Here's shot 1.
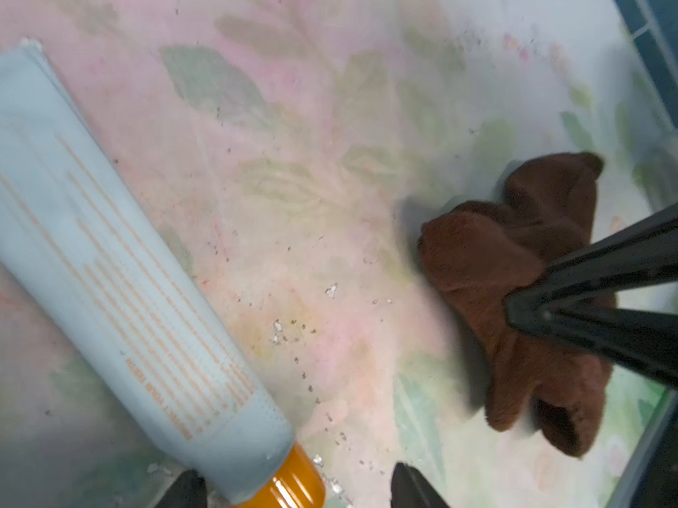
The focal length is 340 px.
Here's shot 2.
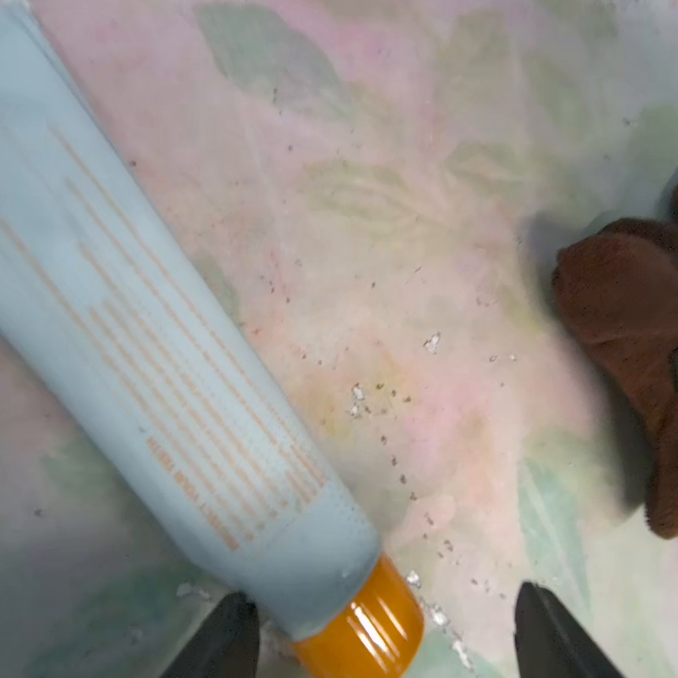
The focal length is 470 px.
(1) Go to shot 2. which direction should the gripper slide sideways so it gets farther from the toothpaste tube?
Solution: Right
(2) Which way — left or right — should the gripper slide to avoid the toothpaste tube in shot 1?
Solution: Right
